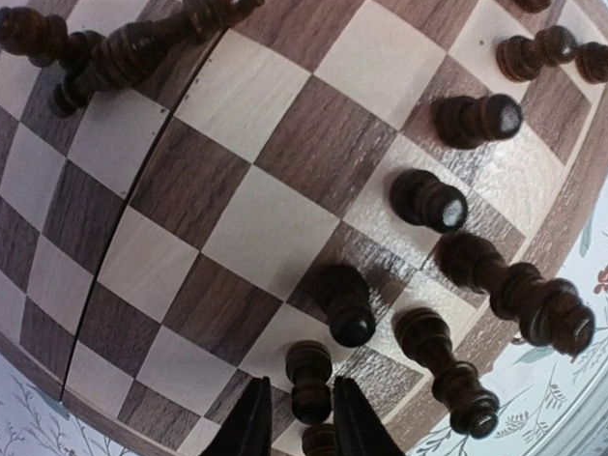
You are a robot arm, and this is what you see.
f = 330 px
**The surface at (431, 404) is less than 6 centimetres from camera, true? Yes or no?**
No.

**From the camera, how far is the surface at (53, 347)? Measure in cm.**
Around 10.3 centimetres.

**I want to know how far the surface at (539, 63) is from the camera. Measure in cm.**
Around 7.1 centimetres.

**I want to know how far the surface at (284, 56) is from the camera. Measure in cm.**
Around 8.4 centimetres.

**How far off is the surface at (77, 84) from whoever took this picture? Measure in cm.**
Around 7.2 centimetres.

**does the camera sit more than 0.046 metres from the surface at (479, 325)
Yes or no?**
Yes.

